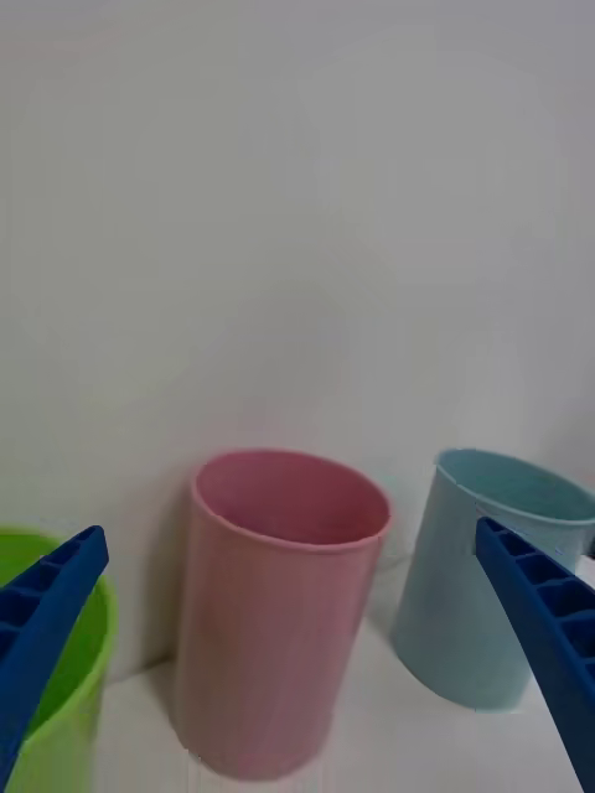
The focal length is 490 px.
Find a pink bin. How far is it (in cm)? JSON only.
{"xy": [272, 620], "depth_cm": 34.2}
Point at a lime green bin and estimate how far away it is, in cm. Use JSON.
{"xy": [61, 719], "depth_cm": 18.3}
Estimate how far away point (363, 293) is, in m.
0.504
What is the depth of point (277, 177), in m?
0.405
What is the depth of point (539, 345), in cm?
77.5
